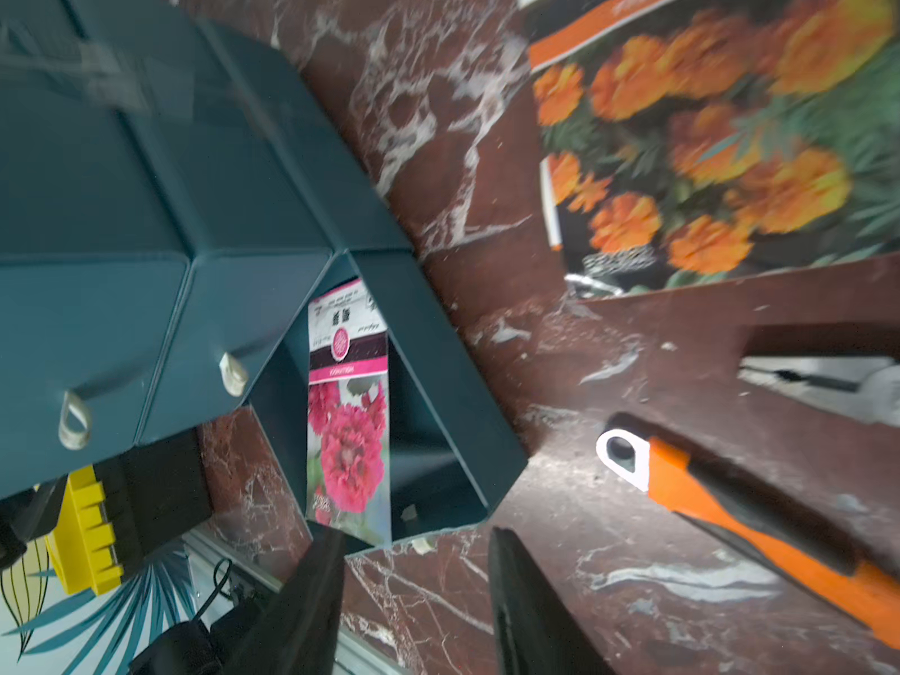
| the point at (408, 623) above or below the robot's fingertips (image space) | below |
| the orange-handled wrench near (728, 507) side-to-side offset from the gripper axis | right 0.142 m |
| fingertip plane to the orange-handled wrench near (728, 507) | 0.059 m |
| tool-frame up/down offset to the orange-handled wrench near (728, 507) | down 0.055 m |
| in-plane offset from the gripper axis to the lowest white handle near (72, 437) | left 0.162 m, then down 0.033 m |
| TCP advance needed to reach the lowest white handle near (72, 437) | 0.075 m |
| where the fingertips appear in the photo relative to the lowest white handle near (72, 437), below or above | below |
